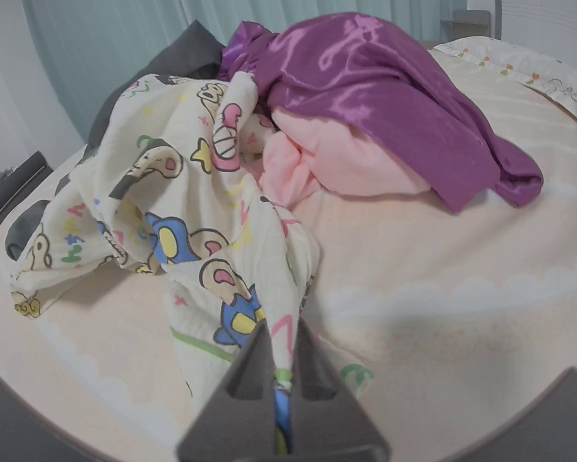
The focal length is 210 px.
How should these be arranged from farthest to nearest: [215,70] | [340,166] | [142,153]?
[215,70] → [340,166] → [142,153]

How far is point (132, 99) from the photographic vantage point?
0.096 m

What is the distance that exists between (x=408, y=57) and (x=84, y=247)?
0.677ft

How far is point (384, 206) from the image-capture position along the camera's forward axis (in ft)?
0.371

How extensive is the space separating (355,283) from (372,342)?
1.03 inches

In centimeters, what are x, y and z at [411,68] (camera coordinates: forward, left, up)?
(8.5, -6.9, 8.6)

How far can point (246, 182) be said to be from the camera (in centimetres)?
10.7

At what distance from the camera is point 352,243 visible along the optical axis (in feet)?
0.342

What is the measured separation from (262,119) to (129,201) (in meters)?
0.104

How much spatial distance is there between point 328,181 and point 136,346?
0.449 feet

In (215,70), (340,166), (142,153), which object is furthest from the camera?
(215,70)

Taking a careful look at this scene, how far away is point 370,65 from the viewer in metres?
0.092

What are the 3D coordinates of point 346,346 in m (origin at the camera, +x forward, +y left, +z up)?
(0.076, -0.023, -0.045)

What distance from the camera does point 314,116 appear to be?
0.111 metres

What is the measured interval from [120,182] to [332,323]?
107 millimetres

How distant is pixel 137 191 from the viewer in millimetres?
78

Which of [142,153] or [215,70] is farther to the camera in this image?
[215,70]

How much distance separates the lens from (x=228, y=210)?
10.0 centimetres

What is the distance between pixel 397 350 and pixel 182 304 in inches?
3.31

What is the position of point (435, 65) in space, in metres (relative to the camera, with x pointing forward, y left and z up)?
(0.087, -0.091, 0.096)

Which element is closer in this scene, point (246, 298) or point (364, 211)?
point (246, 298)

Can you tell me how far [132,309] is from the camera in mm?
99
